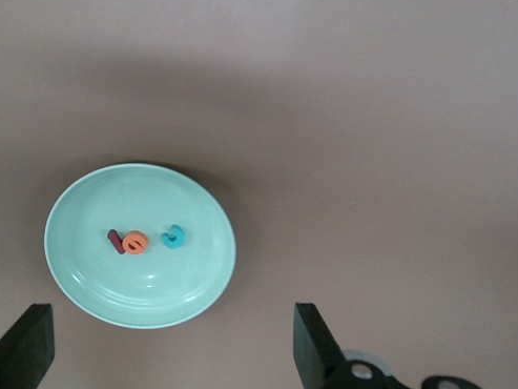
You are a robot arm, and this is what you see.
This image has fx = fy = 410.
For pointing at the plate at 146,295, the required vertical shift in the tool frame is down.
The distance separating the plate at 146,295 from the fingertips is 315 millimetres.
